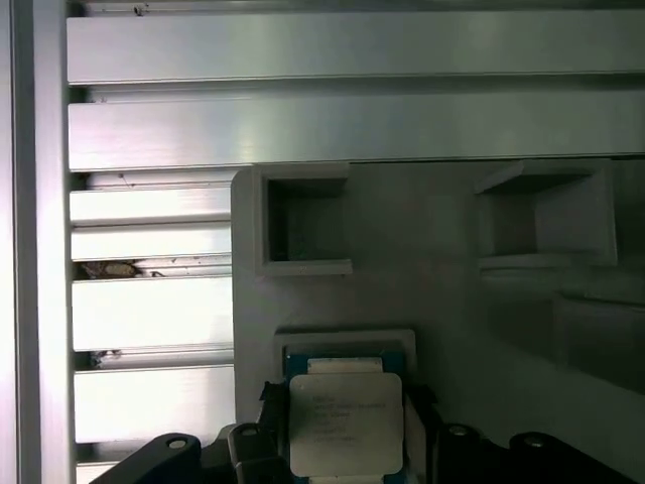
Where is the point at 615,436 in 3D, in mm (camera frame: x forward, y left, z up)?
(176, -131, -85)

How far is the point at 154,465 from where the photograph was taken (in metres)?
0.09

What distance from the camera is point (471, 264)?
0.17 m

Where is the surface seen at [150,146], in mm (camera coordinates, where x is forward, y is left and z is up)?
(178, 77, 45)

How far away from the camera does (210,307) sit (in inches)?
6.95

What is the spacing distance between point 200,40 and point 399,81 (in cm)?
9.3

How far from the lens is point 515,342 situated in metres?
0.17

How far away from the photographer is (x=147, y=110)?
0.18 metres

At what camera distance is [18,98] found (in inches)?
6.98

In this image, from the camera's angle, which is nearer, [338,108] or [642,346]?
[642,346]

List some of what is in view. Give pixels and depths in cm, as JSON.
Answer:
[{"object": "cpu", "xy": [345, 425], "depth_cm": 14.4}]

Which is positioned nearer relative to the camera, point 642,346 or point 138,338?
point 642,346

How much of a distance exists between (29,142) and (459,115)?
195 mm

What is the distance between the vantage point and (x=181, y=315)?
176 millimetres

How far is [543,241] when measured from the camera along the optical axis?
171mm

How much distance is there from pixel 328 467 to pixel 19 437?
137 mm

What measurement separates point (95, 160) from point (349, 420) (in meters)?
0.15
